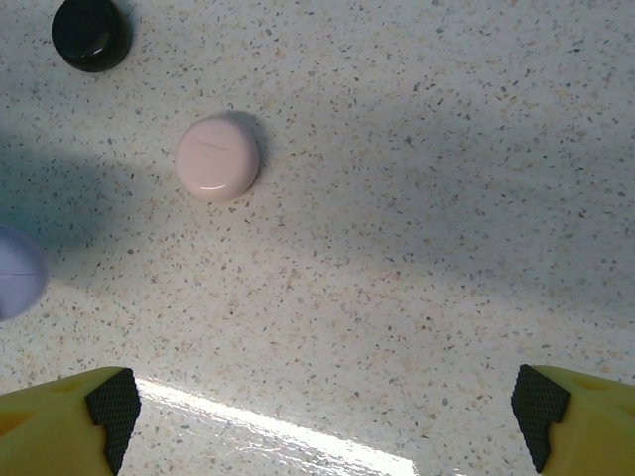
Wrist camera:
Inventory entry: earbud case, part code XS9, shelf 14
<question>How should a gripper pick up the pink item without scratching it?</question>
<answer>Grip its sides gently</answer>
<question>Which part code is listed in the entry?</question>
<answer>The part code listed is XS9.</answer>
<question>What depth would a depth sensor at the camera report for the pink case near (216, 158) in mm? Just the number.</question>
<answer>217</answer>
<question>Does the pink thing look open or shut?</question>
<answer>Shut</answer>
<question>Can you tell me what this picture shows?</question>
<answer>A speckled pale surface with a few small rounded objects in black, pink and lavender, seen between two yellow gripper fingers with dark pads.</answer>
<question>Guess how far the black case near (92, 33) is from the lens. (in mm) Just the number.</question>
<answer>240</answer>
